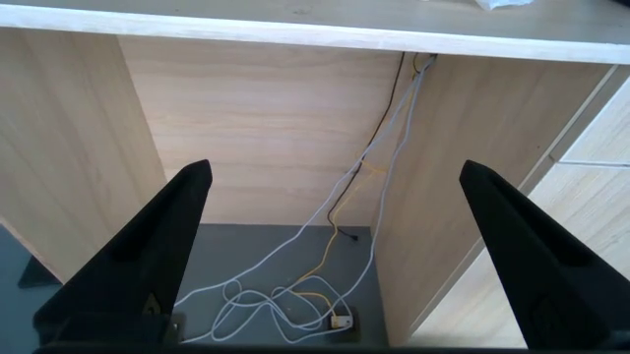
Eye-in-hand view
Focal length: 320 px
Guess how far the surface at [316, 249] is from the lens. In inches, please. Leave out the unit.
47.9
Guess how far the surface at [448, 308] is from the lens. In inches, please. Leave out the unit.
29.4
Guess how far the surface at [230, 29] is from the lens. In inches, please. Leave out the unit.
10.6
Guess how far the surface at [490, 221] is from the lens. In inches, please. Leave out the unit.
4.4
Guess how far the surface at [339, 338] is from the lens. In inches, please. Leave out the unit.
41.7
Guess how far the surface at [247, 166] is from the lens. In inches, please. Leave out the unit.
42.0
